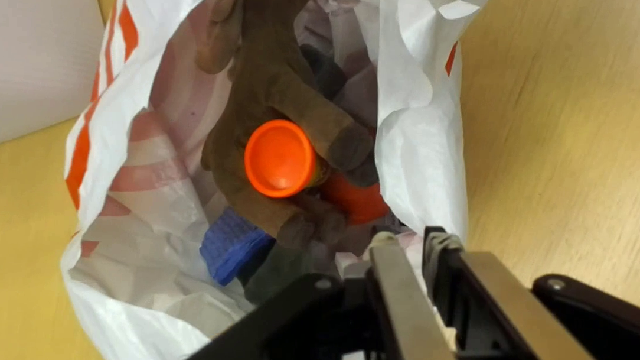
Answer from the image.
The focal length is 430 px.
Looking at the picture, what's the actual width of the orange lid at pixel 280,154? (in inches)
1.8 in
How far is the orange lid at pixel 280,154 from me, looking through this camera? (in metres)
0.276 m
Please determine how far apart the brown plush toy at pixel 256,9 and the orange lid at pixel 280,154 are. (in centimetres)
9.8 cm
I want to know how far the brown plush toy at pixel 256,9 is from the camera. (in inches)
11.2 in
